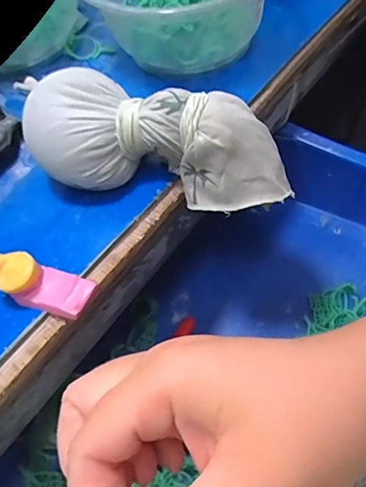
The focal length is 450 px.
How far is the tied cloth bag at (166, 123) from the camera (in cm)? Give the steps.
Opposite edges: (21, 118), (283, 164)
Actual size ≈ 14.5 cm
Size in pixels = √((283 - 21)² + (164 - 118)²) = 266 px
Distance from the camera = focal length × actual size / size in pixels = 450 × 14.5 / 266 = 24.5 cm
